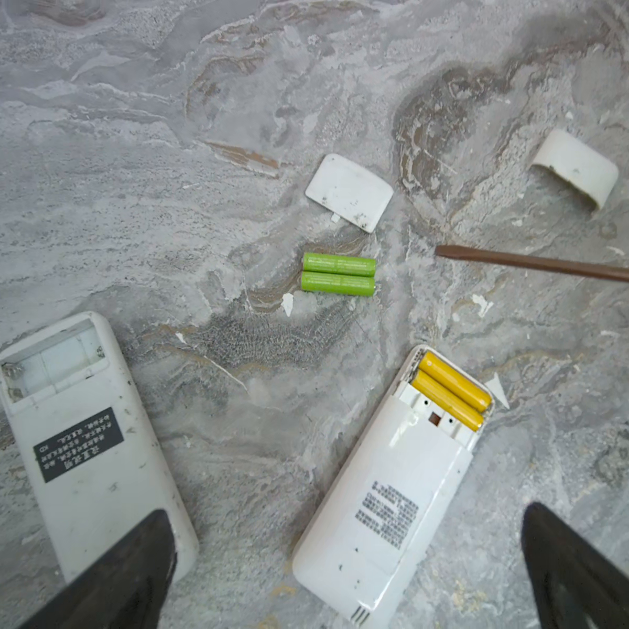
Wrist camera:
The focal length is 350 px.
To bring the white plastic remote control to the dark label, is the motion to the right or to the left in the image?

Left

The curved white cover at [572, 165] is the target. Which way does the flat white cover at [349, 190] have to move in the image to reach it, right or left?

Right

To head to the white plastic remote control, should the flat white cover at [349, 190] move down or up in the image?

Down

is the white plastic remote control down or up from the curved white cover at [572, 165] in the photo? one word answer

Down

